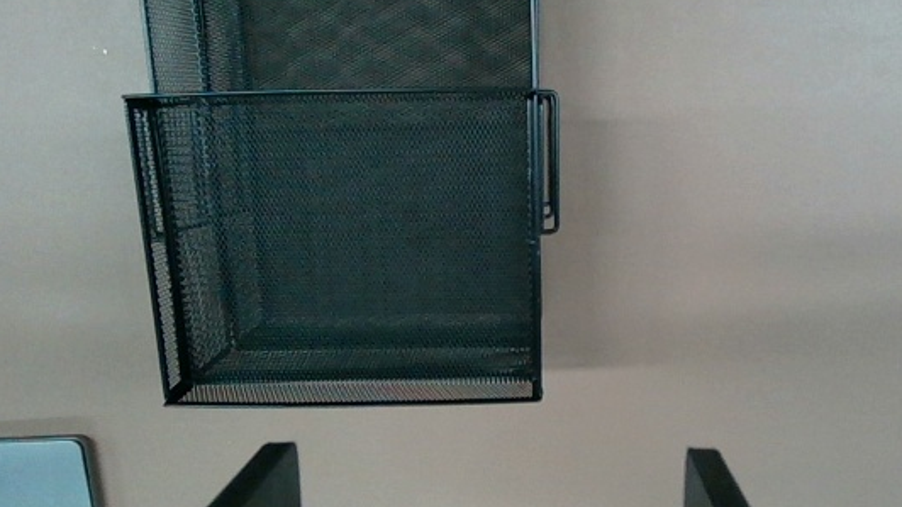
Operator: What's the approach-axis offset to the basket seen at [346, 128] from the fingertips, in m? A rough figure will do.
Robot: 0.39 meters
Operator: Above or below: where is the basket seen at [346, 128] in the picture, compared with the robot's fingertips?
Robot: above
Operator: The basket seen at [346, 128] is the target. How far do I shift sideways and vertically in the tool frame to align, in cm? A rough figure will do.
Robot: left by 15 centimeters / up by 9 centimeters
